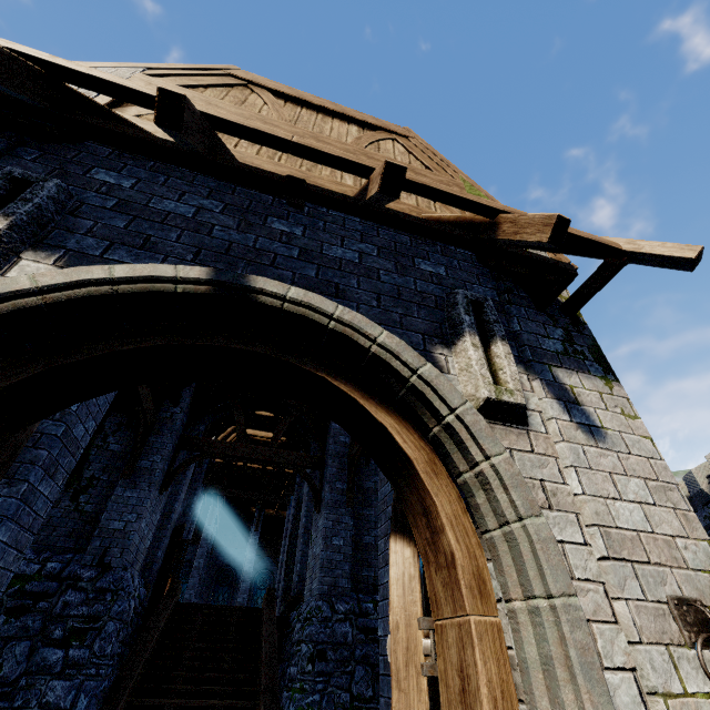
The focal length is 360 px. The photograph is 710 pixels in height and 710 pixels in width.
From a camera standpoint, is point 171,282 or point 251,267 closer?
point 171,282

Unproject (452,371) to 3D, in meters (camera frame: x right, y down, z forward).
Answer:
(0.74, 0.12, 2.72)

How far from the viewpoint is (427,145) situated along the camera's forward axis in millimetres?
5867

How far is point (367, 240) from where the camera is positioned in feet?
11.7

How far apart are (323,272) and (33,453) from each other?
4.11 meters

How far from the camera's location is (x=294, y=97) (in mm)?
5605

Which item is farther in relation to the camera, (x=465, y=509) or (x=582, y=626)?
(x=465, y=509)

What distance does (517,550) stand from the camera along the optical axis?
5.84 ft

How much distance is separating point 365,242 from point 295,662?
29.7ft

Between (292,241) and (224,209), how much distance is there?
680 mm

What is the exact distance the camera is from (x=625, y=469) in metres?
2.52

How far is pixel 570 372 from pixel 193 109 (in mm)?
3382

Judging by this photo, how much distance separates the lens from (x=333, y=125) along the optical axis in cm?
551

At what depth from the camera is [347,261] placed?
128 inches

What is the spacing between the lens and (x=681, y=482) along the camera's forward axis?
2441 cm

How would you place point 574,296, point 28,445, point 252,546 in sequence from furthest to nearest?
point 252,546
point 28,445
point 574,296

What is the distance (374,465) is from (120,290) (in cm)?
1034

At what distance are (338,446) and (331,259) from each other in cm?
880

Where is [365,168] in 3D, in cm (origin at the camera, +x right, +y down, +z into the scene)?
(8, -138, 262)

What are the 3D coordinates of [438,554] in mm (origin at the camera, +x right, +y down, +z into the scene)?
(485, 1153, 2055)

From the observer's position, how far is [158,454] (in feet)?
31.1

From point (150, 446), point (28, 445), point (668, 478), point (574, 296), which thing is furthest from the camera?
point (150, 446)

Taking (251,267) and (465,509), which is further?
(251,267)
